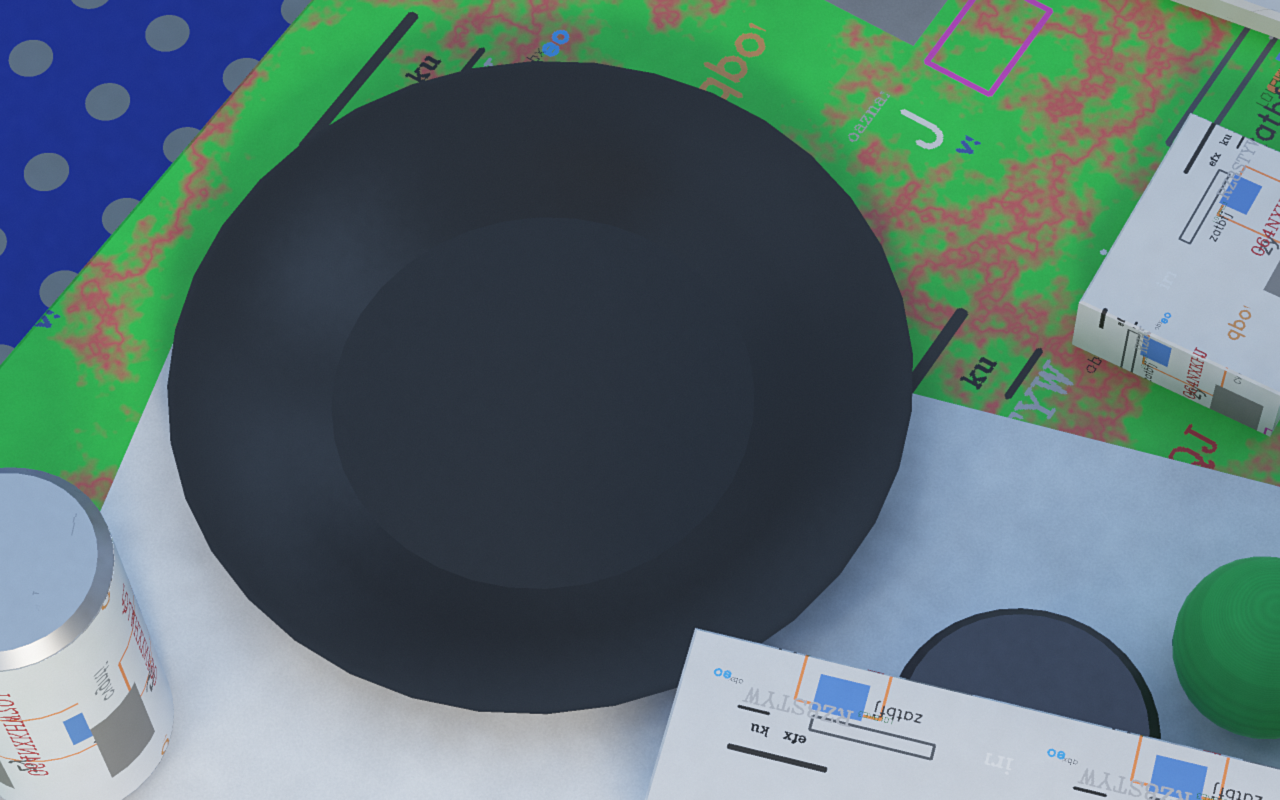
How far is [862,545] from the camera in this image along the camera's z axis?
1.086 metres

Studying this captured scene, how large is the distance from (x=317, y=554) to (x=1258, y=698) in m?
0.306

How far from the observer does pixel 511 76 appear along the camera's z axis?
115.3 cm

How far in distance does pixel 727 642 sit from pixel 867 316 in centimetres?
22.5

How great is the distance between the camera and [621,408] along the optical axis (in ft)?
3.637

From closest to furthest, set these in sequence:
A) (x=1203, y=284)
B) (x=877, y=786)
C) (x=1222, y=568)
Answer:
(x=877, y=786) < (x=1222, y=568) < (x=1203, y=284)

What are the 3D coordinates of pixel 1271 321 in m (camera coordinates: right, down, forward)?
(0.209, -0.026, 1.088)

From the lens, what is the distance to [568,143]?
45.26 inches

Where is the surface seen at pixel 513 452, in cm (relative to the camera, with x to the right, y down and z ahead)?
(-4.2, 1.8, 110.2)

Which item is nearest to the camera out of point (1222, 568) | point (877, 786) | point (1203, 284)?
point (877, 786)

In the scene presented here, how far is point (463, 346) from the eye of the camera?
1.122 metres

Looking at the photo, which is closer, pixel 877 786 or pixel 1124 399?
pixel 877 786

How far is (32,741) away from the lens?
98.9cm

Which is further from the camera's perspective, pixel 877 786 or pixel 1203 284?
pixel 1203 284

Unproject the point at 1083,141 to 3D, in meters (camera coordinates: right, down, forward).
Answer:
(0.156, -0.091, 1.159)

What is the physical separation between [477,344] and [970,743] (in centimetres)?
29.4

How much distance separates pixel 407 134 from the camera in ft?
3.764

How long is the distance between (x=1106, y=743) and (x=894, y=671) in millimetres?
179

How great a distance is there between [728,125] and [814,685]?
29.7 cm

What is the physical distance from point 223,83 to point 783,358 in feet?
2.920

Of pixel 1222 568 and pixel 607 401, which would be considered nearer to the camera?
pixel 1222 568

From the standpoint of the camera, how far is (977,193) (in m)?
1.150

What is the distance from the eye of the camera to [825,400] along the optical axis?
1.098m
